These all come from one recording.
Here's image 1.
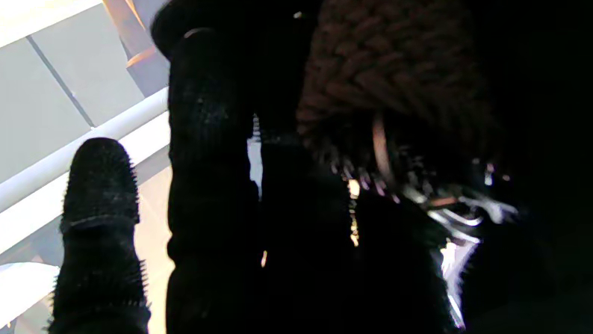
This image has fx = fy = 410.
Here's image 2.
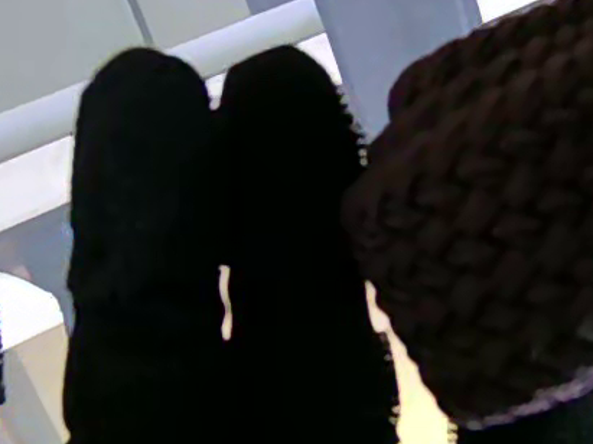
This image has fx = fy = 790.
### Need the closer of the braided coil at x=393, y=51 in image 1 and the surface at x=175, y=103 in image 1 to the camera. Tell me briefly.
The braided coil at x=393, y=51 in image 1.

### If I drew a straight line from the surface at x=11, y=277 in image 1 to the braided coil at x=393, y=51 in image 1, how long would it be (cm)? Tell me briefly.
That's roughly 35.5cm.

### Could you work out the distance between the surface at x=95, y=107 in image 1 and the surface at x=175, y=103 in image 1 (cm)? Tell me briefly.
About 27.4cm.

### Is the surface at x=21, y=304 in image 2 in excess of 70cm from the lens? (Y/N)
N.

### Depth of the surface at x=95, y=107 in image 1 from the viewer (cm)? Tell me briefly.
Its depth is about 33.7cm.

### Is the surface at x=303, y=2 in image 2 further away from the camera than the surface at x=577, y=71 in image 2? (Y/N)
Y.

